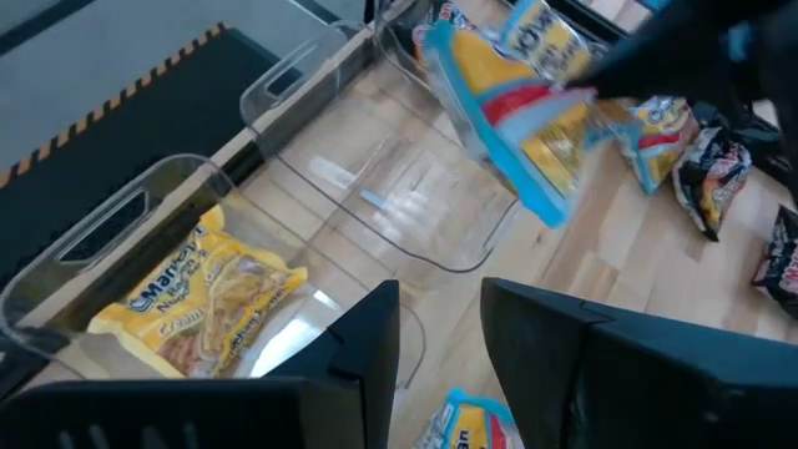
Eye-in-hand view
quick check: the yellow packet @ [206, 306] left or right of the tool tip left
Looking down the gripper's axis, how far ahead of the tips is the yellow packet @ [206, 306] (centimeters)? 19.1
